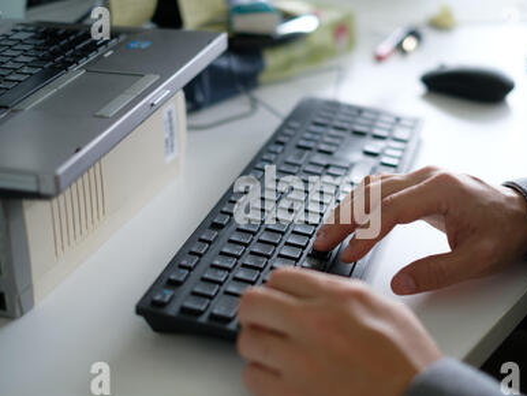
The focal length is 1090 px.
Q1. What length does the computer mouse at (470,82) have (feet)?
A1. 0.4 ft

